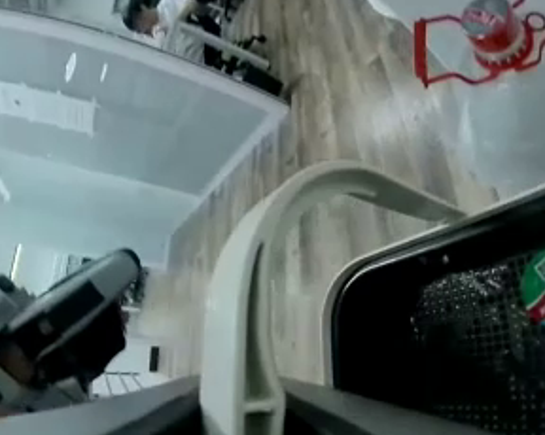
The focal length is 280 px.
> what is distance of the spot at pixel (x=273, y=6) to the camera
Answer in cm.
223.1
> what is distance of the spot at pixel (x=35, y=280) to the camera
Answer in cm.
481.6
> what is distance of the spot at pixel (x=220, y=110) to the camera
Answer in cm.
162.1
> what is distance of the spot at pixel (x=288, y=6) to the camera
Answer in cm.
196.3
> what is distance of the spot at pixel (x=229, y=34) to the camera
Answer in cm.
324.9
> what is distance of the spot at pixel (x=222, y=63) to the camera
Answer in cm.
225.4
